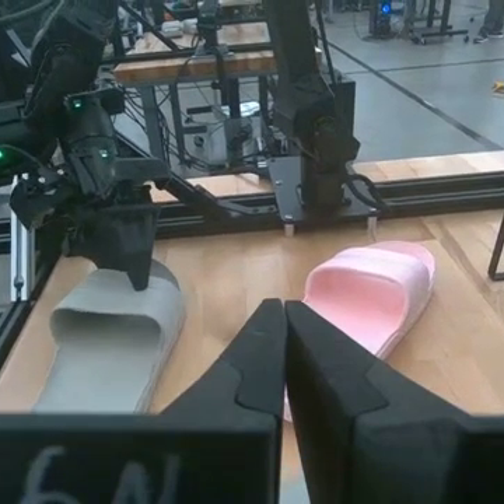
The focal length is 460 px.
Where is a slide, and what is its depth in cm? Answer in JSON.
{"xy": [112, 329], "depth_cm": 42.1}
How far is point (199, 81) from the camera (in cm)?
174.6
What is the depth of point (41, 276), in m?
0.538
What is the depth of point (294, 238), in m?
0.581
